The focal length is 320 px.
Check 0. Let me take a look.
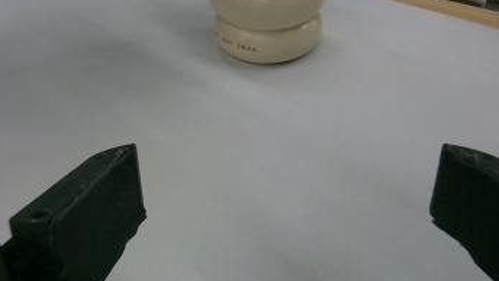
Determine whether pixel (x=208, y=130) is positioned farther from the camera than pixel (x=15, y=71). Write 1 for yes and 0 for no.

0

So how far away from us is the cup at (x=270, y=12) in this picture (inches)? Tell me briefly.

About 9.7 inches from the camera.

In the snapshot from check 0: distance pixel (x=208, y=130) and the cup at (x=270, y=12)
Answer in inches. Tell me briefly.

Just about 4.2 inches.

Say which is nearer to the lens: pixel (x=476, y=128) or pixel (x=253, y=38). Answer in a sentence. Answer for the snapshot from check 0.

That would be pixel (x=476, y=128).

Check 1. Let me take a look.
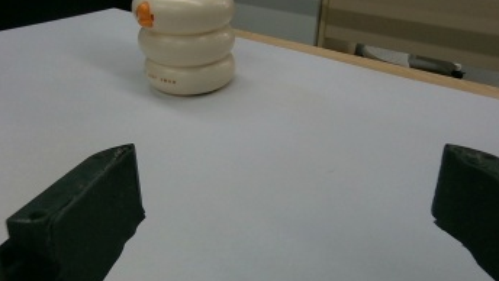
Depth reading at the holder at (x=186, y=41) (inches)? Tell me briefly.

About 12.0 inches from the camera.

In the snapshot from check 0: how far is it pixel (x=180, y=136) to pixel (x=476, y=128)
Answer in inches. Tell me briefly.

Around 8.4 inches.

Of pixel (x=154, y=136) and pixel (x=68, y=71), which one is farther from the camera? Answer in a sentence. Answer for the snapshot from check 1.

Pixel (x=68, y=71), it's more distant.

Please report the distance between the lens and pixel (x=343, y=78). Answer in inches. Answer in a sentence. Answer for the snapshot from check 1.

Pixel (x=343, y=78) sits about 15.2 inches away.

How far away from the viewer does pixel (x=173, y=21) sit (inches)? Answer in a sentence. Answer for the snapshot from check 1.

I'd say 11.5 inches.

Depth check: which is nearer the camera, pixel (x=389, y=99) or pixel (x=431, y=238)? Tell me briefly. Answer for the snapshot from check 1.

Should be pixel (x=431, y=238).

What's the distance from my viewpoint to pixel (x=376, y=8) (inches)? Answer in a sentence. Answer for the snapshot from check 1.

It's roughly 51.5 inches from the lens.

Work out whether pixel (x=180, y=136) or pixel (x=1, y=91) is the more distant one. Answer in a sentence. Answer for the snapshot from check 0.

Pixel (x=1, y=91) is further.

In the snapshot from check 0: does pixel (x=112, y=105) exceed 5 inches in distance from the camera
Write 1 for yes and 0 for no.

1

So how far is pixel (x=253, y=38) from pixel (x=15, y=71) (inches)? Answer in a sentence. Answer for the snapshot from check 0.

It comes to 8.9 inches.

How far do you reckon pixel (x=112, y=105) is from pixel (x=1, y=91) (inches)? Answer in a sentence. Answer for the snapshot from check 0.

They're about 4.2 inches apart.

